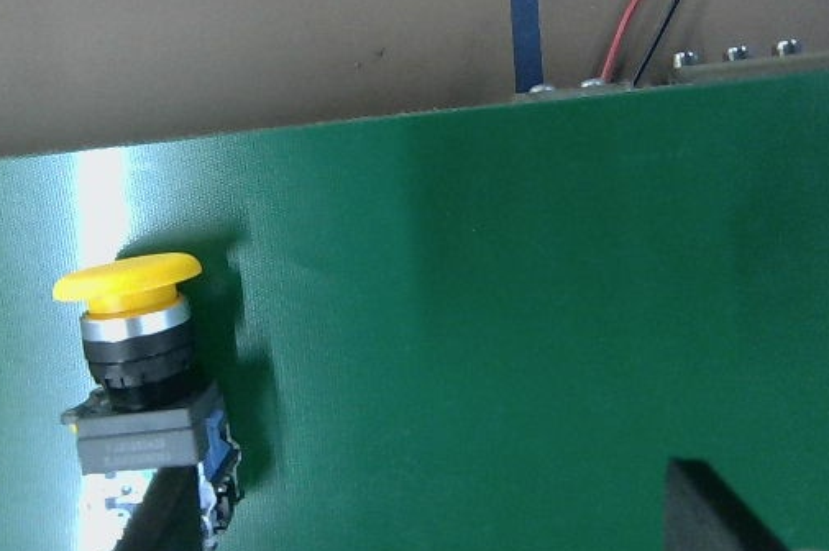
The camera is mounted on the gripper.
Can you tell me how I should move the hand, sideways, vertically and forward or back, to get to the yellow button at [135, 286], in cm?
=> 7.8 to the left, 2.9 up, 5.7 forward
